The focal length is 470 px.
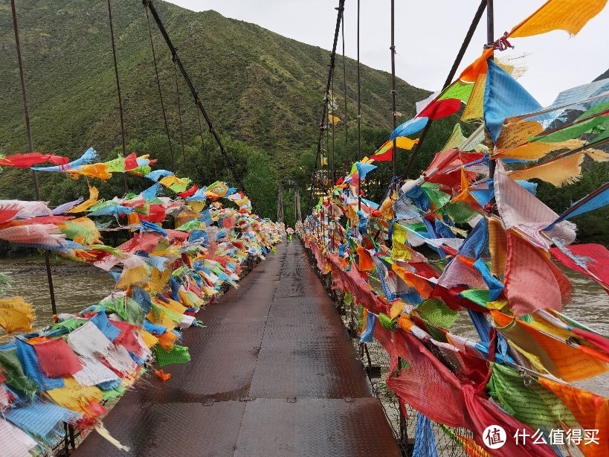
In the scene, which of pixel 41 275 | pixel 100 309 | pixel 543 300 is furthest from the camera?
pixel 41 275

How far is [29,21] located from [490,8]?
59058 millimetres

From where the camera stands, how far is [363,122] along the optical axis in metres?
52.3

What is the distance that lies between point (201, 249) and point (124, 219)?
181 centimetres

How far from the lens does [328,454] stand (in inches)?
86.8

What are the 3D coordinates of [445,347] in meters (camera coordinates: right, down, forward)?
(0.47, 0.39, 1.57)

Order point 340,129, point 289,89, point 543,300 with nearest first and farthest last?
point 543,300 < point 340,129 < point 289,89

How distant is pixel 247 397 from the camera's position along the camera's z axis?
2883 millimetres

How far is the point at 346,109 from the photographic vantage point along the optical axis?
7.68 metres

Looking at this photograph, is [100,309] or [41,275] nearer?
[100,309]

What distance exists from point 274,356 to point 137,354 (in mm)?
1653

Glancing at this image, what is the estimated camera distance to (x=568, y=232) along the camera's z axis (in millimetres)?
1255

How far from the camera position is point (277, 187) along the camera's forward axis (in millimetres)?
43500

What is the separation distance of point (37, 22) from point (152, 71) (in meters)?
14.5

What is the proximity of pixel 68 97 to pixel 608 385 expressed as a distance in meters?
46.3

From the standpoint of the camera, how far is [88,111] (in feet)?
133

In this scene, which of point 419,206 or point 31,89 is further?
point 31,89

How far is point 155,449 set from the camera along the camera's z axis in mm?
2293

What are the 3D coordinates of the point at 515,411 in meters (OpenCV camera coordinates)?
(0.54, 0.47, 1.21)

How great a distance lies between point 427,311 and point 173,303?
76.0 inches

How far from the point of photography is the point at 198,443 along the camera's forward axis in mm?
2332

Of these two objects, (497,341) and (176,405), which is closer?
(497,341)

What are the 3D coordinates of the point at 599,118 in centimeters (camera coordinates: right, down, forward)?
(78, -29, 124)
